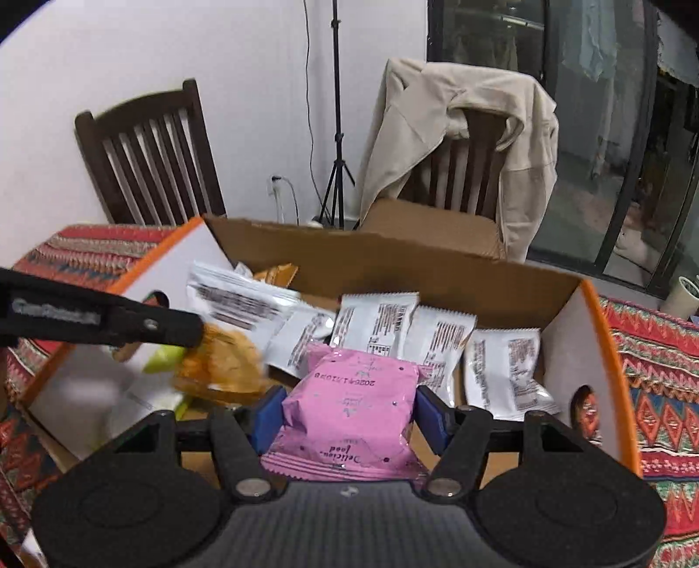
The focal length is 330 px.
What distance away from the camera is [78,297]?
0.08 m

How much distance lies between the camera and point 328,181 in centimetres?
152.2

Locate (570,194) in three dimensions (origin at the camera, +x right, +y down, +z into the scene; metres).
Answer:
(1.209, -0.667, 1.395)

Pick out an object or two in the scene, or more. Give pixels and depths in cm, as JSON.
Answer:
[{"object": "cardboard box", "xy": [441, 271], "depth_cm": 22.6}, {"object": "pink packet", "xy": [350, 406], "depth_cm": 12.8}, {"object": "white sachets", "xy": [376, 328], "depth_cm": 21.9}]

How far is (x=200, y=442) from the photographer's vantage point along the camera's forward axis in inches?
3.15

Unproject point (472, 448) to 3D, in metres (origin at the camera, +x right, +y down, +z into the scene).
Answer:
(0.030, 0.033, 0.071)

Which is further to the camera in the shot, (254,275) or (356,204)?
(356,204)

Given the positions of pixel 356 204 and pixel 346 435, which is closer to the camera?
pixel 346 435

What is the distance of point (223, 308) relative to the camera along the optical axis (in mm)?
234

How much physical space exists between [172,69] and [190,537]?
1003 mm

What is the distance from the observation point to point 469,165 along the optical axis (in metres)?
0.80

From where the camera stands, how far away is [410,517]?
0.156ft

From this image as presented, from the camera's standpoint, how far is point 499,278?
0.21 metres

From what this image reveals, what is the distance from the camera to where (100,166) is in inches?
19.21

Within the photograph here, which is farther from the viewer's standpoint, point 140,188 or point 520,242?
point 520,242

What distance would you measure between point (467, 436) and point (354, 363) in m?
0.08

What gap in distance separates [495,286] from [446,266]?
39 millimetres

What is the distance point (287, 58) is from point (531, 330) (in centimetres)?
133.8
